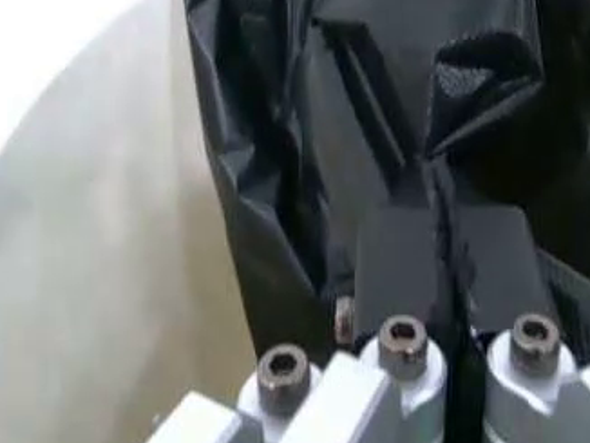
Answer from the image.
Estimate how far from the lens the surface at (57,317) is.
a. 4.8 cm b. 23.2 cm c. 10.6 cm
b. 23.2 cm
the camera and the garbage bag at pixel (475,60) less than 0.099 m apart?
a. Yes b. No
b. No
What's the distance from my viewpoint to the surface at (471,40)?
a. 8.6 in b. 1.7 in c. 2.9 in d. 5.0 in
d. 5.0 in
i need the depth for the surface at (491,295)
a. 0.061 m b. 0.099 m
b. 0.099 m
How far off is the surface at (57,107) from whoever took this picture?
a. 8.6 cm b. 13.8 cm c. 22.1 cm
c. 22.1 cm
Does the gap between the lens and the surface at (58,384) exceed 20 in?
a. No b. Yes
a. No
